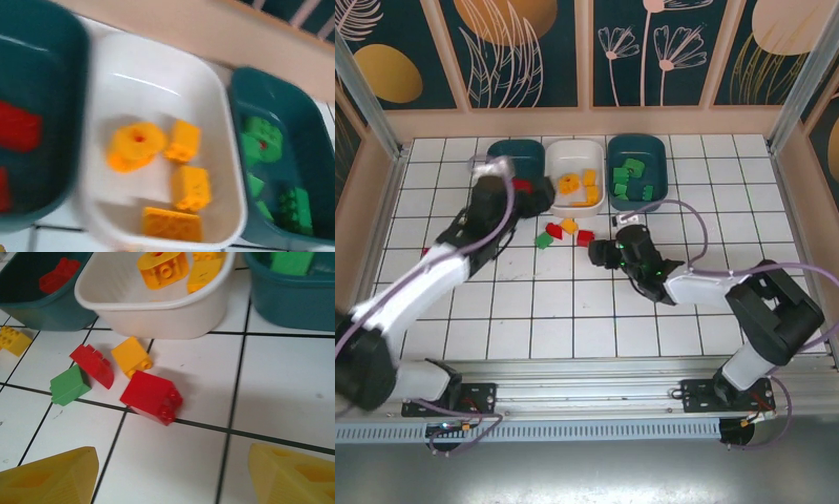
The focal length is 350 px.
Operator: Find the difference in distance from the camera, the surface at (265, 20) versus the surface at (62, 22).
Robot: 124 mm
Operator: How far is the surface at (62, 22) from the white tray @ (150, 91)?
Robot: 137 mm
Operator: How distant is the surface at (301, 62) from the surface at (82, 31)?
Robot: 375 mm
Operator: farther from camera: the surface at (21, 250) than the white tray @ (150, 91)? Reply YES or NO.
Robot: NO
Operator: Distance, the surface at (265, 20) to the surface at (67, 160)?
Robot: 358 mm
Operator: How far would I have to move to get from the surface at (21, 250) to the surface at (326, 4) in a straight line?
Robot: 489 mm
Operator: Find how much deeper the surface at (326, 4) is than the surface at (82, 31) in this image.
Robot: 116 mm
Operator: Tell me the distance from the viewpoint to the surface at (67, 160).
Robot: 300 mm
